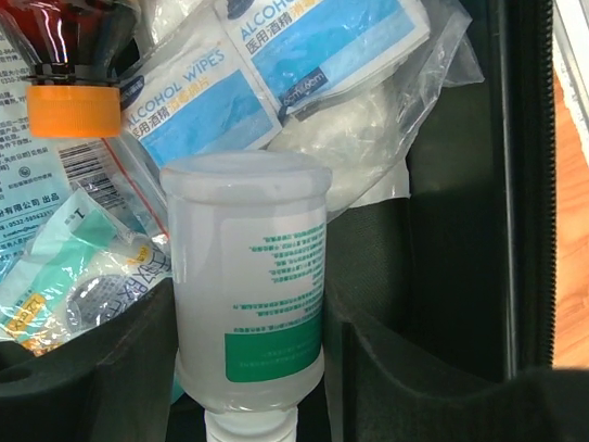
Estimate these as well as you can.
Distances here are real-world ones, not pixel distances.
distance from the spot at 398,380 to the spot at 77,184 is roughly 13.8 cm
The spot at 77,184 is at a depth of 16.5 cm.
Between the spot at 528,48 and the spot at 384,200, the distance is 9.2 cm.
The range from the camera to the spot at 346,137 is 16.8 cm.
The depth at the spot at 384,200 is 20.3 cm.
The spot at 68,386 is at a depth of 6.5 cm.
